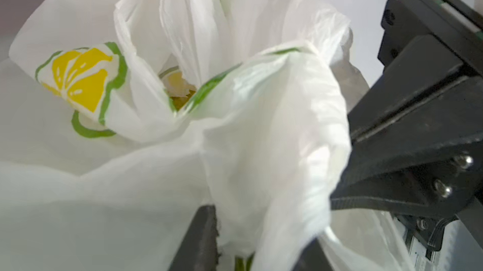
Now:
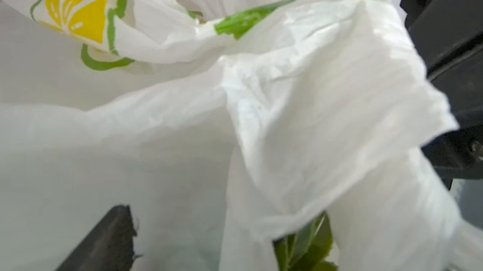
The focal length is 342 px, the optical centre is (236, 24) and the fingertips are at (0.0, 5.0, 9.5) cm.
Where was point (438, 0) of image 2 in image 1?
[402, 54]
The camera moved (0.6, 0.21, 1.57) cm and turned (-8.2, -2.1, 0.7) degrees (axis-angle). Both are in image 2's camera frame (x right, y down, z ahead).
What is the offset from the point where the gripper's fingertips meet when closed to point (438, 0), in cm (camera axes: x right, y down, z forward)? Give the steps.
Same point in image 1: (402, 54)
Lens distortion: small, but non-square pixels can throw off triangulation
Depth: about 11.9 cm
Right of the camera = (x - centre x) * depth / focal length = (438 - 236) * 11.9 / 342 = 7.0 cm
Down from the camera = (y - centre y) * depth / focal length = (0 - 24) * 11.9 / 342 = -0.8 cm
From the fingertips = (right, down, depth) - fingertips = (7.0, -0.8, 11.9) - (0.0, 5.0, 9.5) = (7.0, -5.8, 2.4) cm
Between the fingers? no
